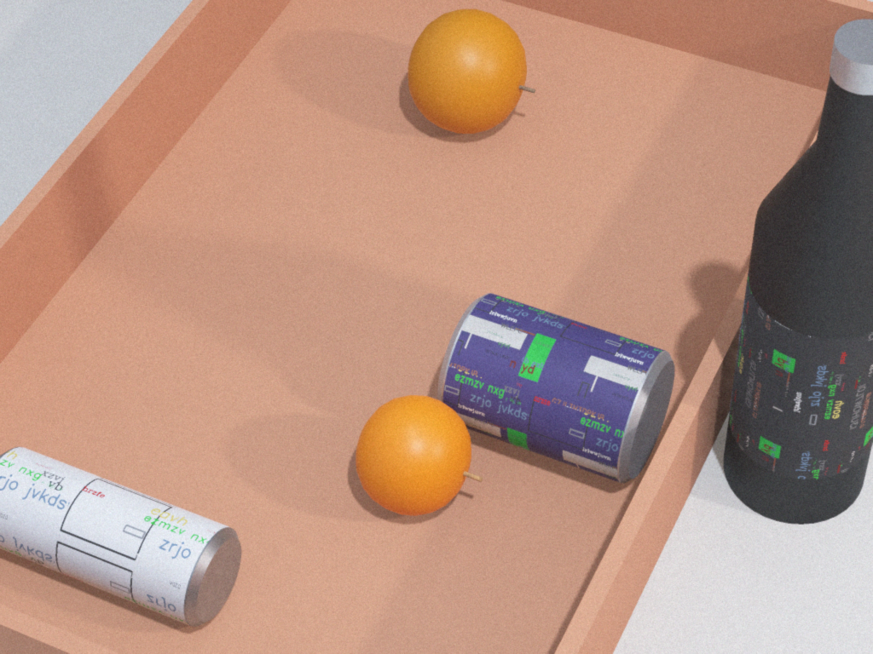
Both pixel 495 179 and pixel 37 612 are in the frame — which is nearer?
pixel 37 612

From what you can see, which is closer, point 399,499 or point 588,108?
point 399,499

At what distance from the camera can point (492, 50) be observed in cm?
119.7

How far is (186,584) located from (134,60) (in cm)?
45.6

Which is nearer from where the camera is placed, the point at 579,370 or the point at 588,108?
the point at 579,370

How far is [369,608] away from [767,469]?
218mm

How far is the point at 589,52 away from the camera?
129.8 cm

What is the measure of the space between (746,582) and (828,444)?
0.285 feet

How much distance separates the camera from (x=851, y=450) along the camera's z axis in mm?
1009

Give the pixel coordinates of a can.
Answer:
(116, 537)

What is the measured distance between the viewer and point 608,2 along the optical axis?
1.295 metres

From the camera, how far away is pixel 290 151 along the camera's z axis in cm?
124.4

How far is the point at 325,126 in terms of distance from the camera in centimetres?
125.8

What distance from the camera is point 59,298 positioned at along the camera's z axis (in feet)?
3.829

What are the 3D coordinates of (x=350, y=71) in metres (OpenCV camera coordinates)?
(-0.056, -0.167, 1.293)

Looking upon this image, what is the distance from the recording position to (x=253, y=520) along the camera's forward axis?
105.7 cm

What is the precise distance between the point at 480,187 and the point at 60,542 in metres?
0.364

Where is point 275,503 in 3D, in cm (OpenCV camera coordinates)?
(-8.6, 9.5, 106.4)
